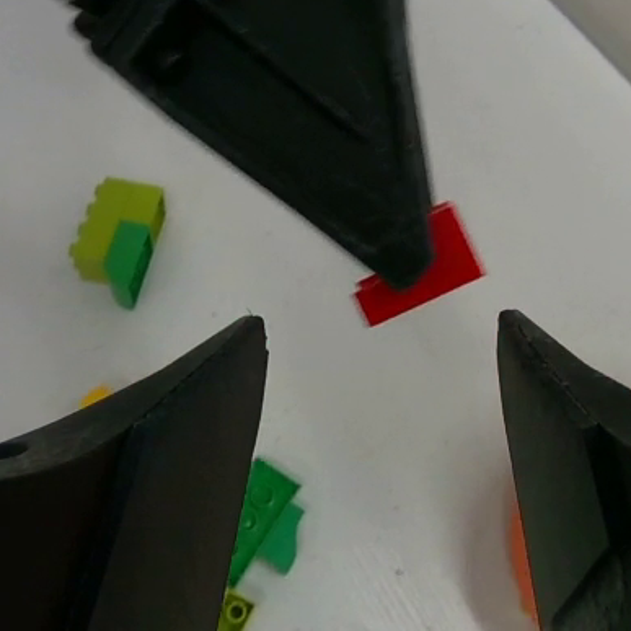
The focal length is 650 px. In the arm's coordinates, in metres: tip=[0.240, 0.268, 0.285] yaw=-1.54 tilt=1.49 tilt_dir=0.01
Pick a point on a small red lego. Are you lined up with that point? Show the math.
Small red lego: at (457, 268)
Spot straight below the gripper: (286, 541)
Offset right in the image ≈ 0.019 m
Offset up in the image ≈ 0.016 m
Image right, in the arm's axes = (cos(yaw), sin(yaw)) = (cos(-1.54), sin(-1.54)) = (0.031, -1.000)
Image up, in the arm's axes = (-sin(yaw), cos(yaw)) = (1.000, 0.031)
Move = offset right * image right + offset up * image up = 0.019 * (0.031, -1.000) + 0.016 * (1.000, 0.031) = (0.017, -0.019) m
New position = tip + move = (0.240, 0.268) + (0.017, -0.019) = (0.257, 0.249) m
Length of the move = sqrt(0.017^2 + (-0.019)^2) = 0.025 m
Lined up (within 0.02 m)? 0.025 >= 0.02, so no
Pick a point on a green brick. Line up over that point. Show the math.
Green brick: at (127, 260)
Spot straight below the gripper: (286, 541)
Offset right in the image ≈ -0.114 m
Offset up in the image ≈ 0.153 m
Image right, in the arm's axes = (cos(yaw), sin(yaw)) = (cos(-1.54), sin(-1.54)) = (0.031, -1.000)
Image up, in the arm's axes = (-sin(yaw), cos(yaw)) = (1.000, 0.031)
Move = offset right * image right + offset up * image up = -0.114 * (0.031, -1.000) + 0.153 * (1.000, 0.031) = (0.149, 0.119) m
New position = tip + move = (0.240, 0.268) + (0.149, 0.119) = (0.389, 0.387) m
Length of the move = sqrt(0.149^2 + 0.119^2) = 0.191 m
Lined up already (within 0.02 m)? 0.191 >= 0.02, so no
